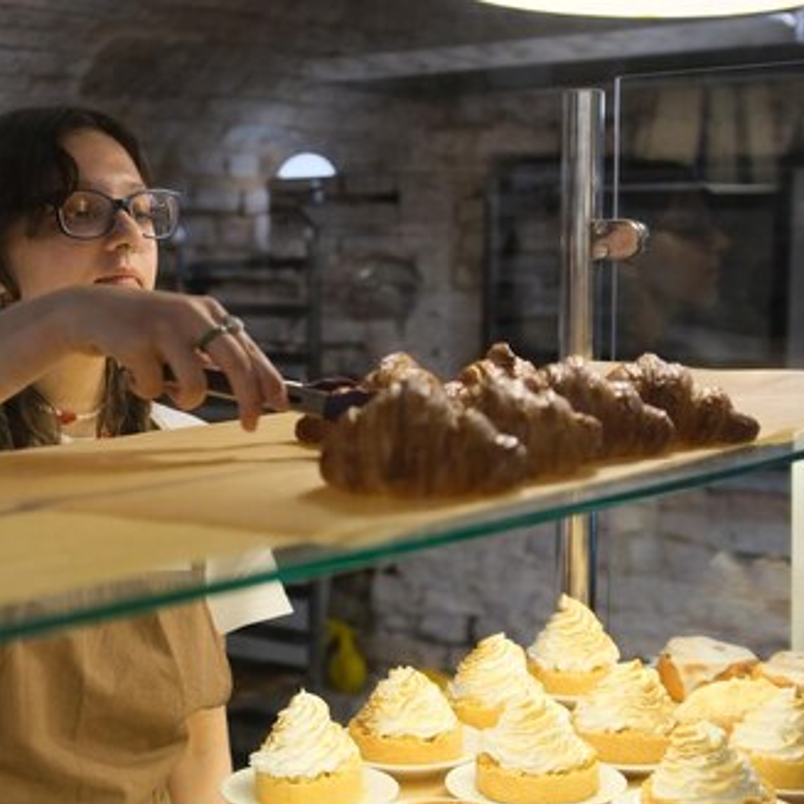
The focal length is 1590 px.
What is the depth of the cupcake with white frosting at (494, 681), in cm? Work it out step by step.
Endpoints: (452, 706), (526, 653)
True span ≈ 10.9 cm
Span in pixels = √((526 - 452)² + (706 - 653)²) = 91 px
Distance = focal length × true span / span in pixels = 1590 × 10.9 / 91 = 190.5 cm
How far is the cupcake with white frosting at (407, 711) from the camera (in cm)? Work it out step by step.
Endpoints: (348, 725), (462, 725)
True span ≈ 12.9 cm
Span in pixels = 462 - 348 = 114 px
Distance = focal length × true span / span in pixels = 1590 × 12.9 / 114 = 179.9 cm
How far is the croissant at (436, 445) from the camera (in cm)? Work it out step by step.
Endpoints: (318, 447), (524, 447)
True span ≈ 12.9 cm
Span in pixels = 524 - 318 = 206 px
Distance = focal length × true span / span in pixels = 1590 × 12.9 / 206 = 99.6 cm
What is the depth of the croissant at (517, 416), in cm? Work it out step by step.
Endpoints: (488, 350), (592, 469)
True span ≈ 11.0 cm
Span in pixels = √((592 - 488)² + (469 - 350)²) = 158 px
Distance = focal length × true span / span in pixels = 1590 × 11.0 / 158 = 110.7 cm
